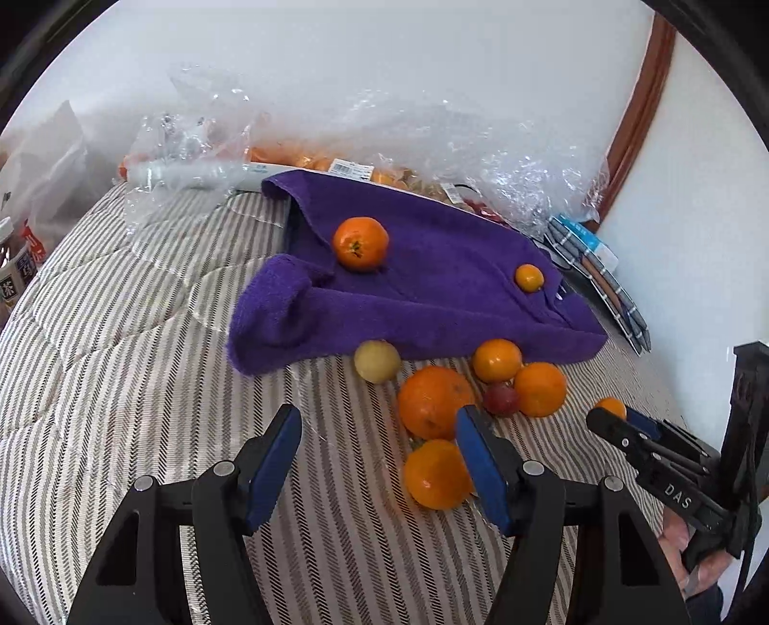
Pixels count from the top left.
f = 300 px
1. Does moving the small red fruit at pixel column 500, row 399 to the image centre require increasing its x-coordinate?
no
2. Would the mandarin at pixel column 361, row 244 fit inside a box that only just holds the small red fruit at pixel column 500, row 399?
no
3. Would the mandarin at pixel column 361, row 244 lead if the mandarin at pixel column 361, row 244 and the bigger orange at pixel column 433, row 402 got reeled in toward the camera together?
no
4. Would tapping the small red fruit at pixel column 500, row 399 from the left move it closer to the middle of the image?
no
